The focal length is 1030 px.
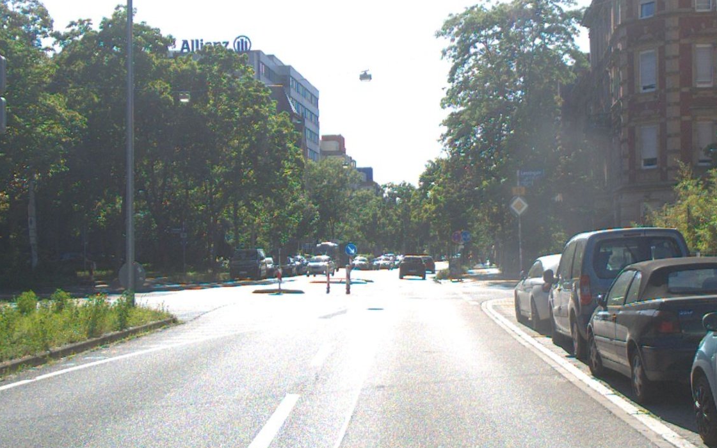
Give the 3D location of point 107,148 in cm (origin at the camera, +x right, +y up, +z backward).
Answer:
(-1422, 406, -5935)

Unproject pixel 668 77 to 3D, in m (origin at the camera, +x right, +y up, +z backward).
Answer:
(14.90, 6.71, -49.39)

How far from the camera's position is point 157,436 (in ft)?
28.3

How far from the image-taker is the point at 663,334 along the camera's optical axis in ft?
33.2

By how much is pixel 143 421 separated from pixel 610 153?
169 feet

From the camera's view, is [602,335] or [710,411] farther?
[602,335]

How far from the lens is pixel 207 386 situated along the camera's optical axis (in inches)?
471

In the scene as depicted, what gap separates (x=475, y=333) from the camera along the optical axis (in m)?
19.8

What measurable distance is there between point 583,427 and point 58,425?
15.3 feet

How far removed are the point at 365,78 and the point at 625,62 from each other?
17.0 m

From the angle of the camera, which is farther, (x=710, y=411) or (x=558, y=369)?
(x=558, y=369)

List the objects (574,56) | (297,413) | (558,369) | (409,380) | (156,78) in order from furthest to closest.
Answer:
(574,56), (156,78), (558,369), (409,380), (297,413)

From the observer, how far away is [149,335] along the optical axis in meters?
18.8

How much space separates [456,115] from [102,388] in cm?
6494

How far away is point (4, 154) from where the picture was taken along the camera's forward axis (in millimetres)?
42361

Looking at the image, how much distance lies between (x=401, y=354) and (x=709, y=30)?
1515 inches

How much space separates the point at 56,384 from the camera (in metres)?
11.9

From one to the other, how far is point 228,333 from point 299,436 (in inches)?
408

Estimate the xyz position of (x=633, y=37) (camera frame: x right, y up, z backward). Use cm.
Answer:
(1364, 882, -5103)

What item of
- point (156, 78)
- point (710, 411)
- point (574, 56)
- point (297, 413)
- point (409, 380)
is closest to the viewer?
point (710, 411)

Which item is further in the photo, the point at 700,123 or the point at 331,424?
the point at 700,123

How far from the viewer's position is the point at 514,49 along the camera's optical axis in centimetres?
7072

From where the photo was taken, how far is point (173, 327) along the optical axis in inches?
824
